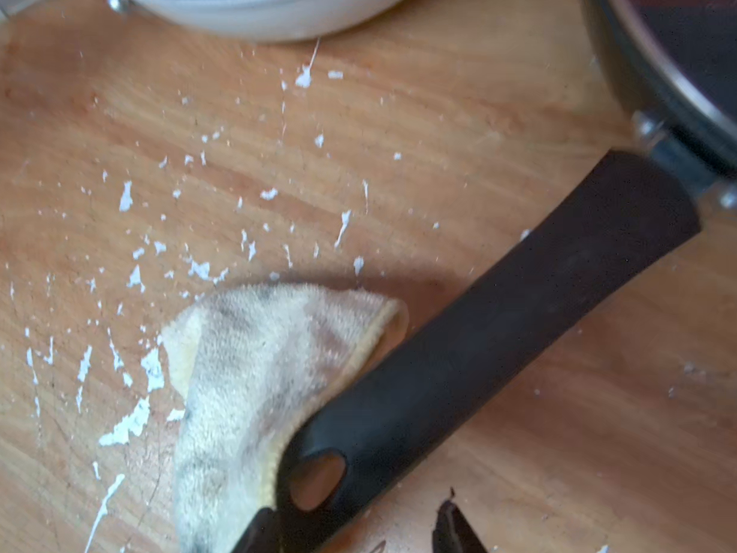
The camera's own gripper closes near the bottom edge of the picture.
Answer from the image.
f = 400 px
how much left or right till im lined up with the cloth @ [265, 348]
Left by 1.8 inches
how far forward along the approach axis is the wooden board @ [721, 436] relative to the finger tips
Roughly 3.2 inches
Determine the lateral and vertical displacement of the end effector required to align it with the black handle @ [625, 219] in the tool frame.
Right by 3.1 inches, then up by 2.1 inches
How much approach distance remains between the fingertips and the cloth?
Roughly 4.0 inches
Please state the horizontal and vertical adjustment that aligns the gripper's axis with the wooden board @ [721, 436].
Right by 6.7 inches, then down by 2.0 inches
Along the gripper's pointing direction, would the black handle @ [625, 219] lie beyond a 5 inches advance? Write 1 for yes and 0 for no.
0
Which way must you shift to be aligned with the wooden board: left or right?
Right
